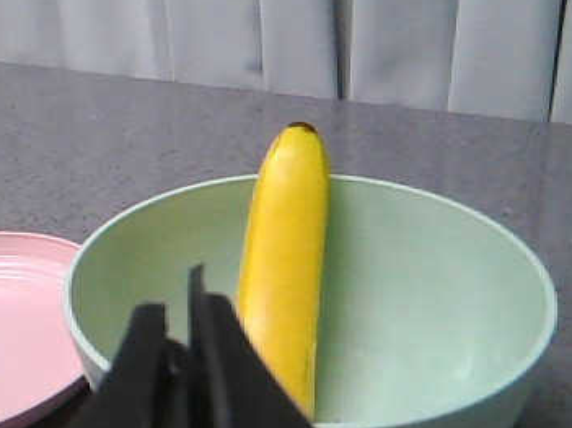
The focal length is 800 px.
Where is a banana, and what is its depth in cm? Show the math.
Pixel: (281, 267)
Edges: (242, 266), (321, 272)
Apparent size = √((321 − 242)² + (272 − 266)²) = 79 px
True size ≈ 3.8 cm
Distance = focal length × true size ÷ apparent size = 800 × 3.8 ÷ 79 = 38.5 cm
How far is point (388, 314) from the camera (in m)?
0.413
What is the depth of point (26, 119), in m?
0.840
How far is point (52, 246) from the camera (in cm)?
52.4
